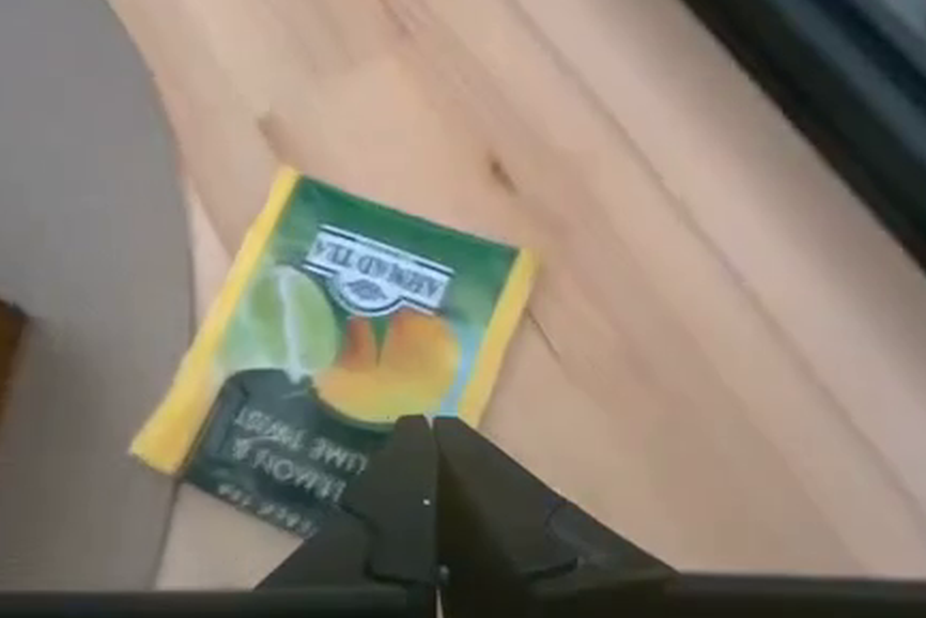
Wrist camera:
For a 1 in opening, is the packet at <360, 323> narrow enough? No
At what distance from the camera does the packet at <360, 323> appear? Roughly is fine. 15 cm
